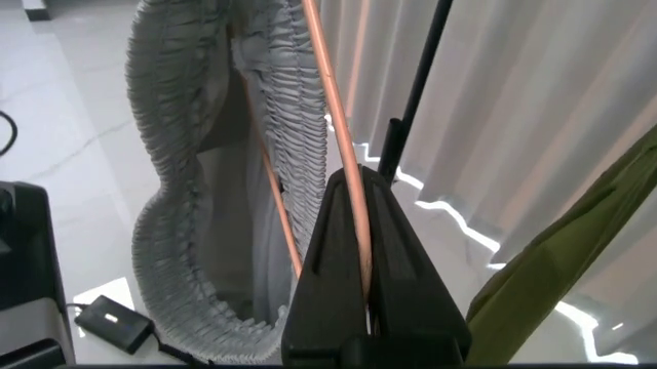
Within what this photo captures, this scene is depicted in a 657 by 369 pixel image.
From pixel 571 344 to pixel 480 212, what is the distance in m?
0.547

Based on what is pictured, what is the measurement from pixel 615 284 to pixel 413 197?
2.616 ft

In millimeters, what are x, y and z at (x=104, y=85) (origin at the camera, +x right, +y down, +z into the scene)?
(-1432, -632, 2095)

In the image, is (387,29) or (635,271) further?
(387,29)

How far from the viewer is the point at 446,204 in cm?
154.5

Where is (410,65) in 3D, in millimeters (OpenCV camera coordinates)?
(359, -518, 1437)

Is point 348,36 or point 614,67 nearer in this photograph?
point 614,67

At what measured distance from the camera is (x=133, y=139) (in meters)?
1.714

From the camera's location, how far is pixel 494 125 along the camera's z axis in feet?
4.097

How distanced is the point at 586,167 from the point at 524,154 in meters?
0.196

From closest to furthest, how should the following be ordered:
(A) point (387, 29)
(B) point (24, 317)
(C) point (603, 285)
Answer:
(B) point (24, 317) < (C) point (603, 285) < (A) point (387, 29)

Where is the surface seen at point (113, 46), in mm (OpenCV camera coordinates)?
(-1673, -1075, 2552)

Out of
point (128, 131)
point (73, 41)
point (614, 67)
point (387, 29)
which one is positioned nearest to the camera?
point (614, 67)

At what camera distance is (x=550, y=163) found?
1109 millimetres

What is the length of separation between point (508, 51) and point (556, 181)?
0.469 metres

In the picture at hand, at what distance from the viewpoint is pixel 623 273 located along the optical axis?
102.2 centimetres

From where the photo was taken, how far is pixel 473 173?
1392mm

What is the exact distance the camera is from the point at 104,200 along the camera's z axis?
4.540ft

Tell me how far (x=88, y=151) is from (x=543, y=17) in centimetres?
195.9

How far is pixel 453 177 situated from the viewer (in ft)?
4.824

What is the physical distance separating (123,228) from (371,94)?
1.254 m

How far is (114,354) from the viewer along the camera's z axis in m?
0.949

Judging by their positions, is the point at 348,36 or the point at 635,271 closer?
the point at 635,271
